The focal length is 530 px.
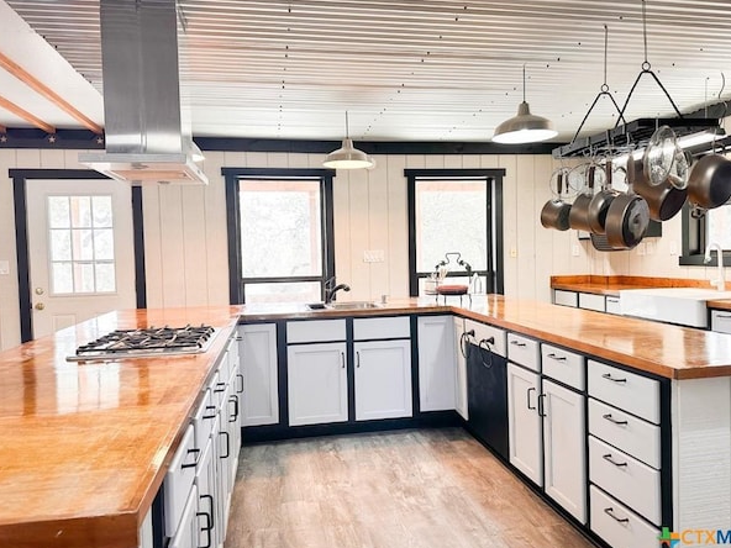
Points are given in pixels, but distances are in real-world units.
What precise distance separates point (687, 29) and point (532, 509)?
2.51 meters

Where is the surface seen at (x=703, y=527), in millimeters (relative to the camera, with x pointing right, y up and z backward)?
(1063, -799, -1655)

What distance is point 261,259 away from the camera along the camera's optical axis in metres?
5.18

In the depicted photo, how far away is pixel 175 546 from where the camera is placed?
3.76 ft

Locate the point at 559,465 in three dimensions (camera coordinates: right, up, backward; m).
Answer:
(0.84, -0.83, -2.28)

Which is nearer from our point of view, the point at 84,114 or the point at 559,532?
the point at 559,532

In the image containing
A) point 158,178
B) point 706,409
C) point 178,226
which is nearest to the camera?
point 706,409

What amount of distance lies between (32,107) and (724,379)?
4.48 m

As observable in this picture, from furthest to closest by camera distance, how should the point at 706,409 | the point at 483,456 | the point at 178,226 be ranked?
the point at 178,226
the point at 483,456
the point at 706,409

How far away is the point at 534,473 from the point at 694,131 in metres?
1.70

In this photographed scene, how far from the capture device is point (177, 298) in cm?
492

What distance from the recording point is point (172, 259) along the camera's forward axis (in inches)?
193

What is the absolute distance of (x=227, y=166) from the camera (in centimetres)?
496

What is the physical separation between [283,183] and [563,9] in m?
3.29

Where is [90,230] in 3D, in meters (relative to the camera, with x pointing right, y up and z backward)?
(-2.42, 0.39, -4.70)

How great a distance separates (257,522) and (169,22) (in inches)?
88.5

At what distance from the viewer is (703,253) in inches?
171

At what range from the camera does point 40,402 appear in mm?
1388

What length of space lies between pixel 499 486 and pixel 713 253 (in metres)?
2.85

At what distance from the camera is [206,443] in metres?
1.72

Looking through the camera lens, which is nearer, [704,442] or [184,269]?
[704,442]

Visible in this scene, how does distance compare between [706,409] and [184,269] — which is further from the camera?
[184,269]

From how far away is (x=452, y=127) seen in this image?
15.7 feet
